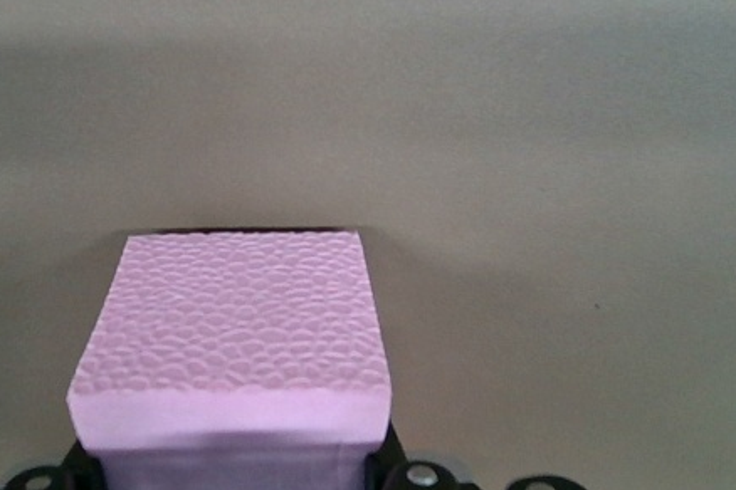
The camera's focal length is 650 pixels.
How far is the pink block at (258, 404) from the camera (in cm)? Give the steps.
True size: about 5.8 cm
Opposite edges: (69, 404), (389, 404)
Size in the image = 389 - 69 = 320 px
Distance = focal length * true size / size in the image = 650 * 5.8 / 320 = 11.8 cm
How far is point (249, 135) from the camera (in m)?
0.172
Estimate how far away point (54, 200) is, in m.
0.178
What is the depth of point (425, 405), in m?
0.200
